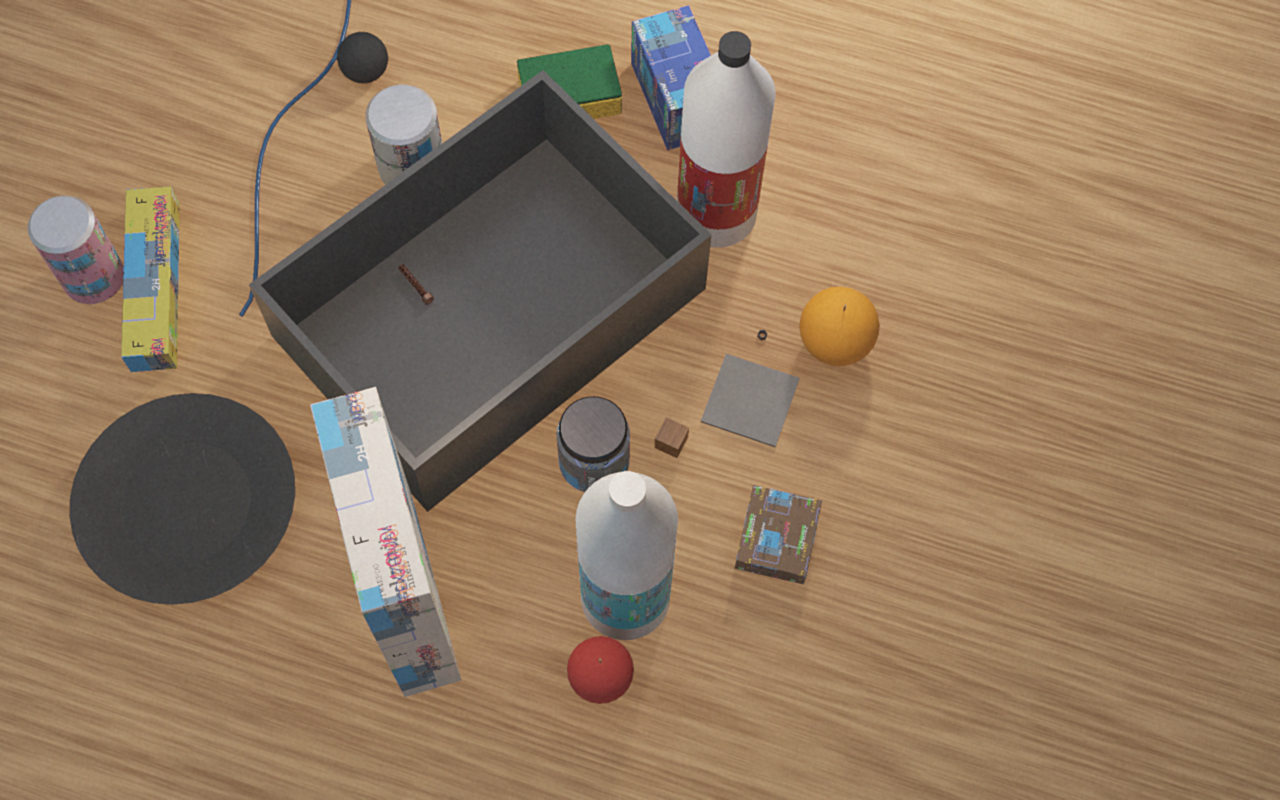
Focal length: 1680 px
* **estimated depth of the block near 671,437:** 1.70 m
* **estimated depth of pixel 560,193:** 1.83 m
* **estimated depth of the box near 150,280:** 1.74 m
* **estimated depth of the bottle near 725,140:** 1.61 m
